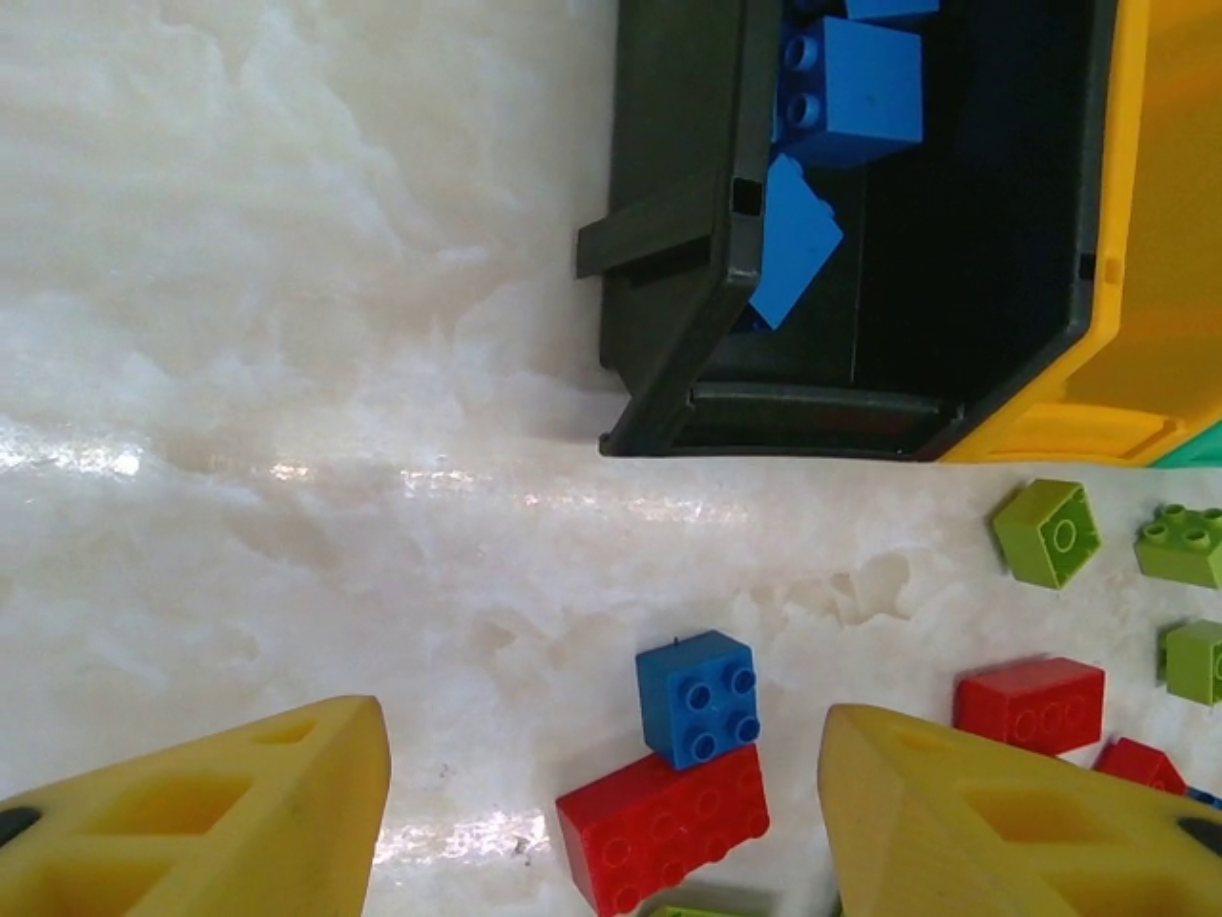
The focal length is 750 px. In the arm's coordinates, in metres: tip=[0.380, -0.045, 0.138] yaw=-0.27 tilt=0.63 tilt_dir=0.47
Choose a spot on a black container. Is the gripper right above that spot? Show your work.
Black container: pixel (957, 285)
Spot straight below the gripper: (389, 571)
Offset right in the picture ≈ 0.161 m
Offset up in the picture ≈ 0.083 m
Picture right, in the arm's axes = (cos(yaw), sin(yaw)) = (cos(-0.27), sin(-0.27)) = (0.964, -0.267)
Picture up, in the arm's axes = (-sin(yaw), cos(yaw)) = (0.267, 0.964)
Move = offset right × picture right + offset up × picture up = 0.161 × (0.964, -0.267) + 0.083 × (0.267, 0.964) = (0.177, 0.037) m
New position = tip + move = (0.380, -0.045) + (0.177, 0.037) = (0.557, -0.008) m
Length of the move = √(0.177² + 0.037²) = 0.181 m
Lined up (within 0.02 m)? 0.181 ≥ 0.02, so no
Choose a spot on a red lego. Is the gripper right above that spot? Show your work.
Red lego: pixel (646, 822)
Spot straight below the gripper: (389, 571)
Offset right in the picture ≈ 0.071 m
Offset up in the picture ≈ -0.079 m
Picture right, in the arm's axes = (cos(yaw), sin(yaw)) = (cos(-0.27), sin(-0.27)) = (0.964, -0.267)
Picture up, in the arm's axes = (-sin(yaw), cos(yaw)) = (0.267, 0.964)
Move = offset right × picture right + offset up × picture up = 0.071 × (0.964, -0.267) + (-0.079) × (0.267, 0.964) = (0.047, -0.095) m
New position = tip + move = (0.380, -0.045) + (0.047, -0.095) = (0.427, -0.140) m
Length of the move = √(0.047² + (-0.095)²) = 0.106 m
Lined up (within 0.02 m)? 0.106 ≥ 0.02, so no
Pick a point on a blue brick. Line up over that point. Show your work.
Blue brick: pixel (697, 679)
Spot straight below the gripper: (389, 571)
Offset right in the picture ≈ 0.087 m
Offset up in the picture ≈ -0.036 m
Picture right, in the arm's axes = (cos(yaw), sin(yaw)) = (cos(-0.27), sin(-0.27)) = (0.964, -0.267)
Picture up, in the arm's axes = (-sin(yaw), cos(yaw)) = (0.267, 0.964)
Move = offset right × picture right + offset up × picture up = 0.087 × (0.964, -0.267) + (-0.036) × (0.267, 0.964) = (0.074, -0.058) m
New position = tip + move = (0.380, -0.045) + (0.074, -0.058) = (0.454, -0.103) m
Length of the move = √(0.074² + (-0.058)²) = 0.094 m
Lined up already (within 0.02 m)? 0.094 ≥ 0.02, so no
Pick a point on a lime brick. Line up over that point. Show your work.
Lime brick: pixel (1045, 530)
Spot straight below the gripper: (389, 571)
Offset right in the picture ≈ 0.245 m
Offset up in the picture ≈ 0.000 m
Picture right, in the arm's axes = (cos(yaw), sin(yaw)) = (cos(-0.27), sin(-0.27)) = (0.964, -0.267)
Picture up, in the arm's axes = (-sin(yaw), cos(yaw)) = (0.267, 0.964)
Move = offset right × picture right + offset up × picture up = 0.245 × (0.964, -0.267) + 0.000 × (0.267, 0.964) = (0.236, -0.065) m
New position = tip + move = (0.380, -0.045) + (0.236, -0.065) = (0.616, -0.110) m
Length of the move = √(0.236² + (-0.065)²) = 0.245 m
Lined up already (within 0.02 m)? 0.245 ≥ 0.02, so no
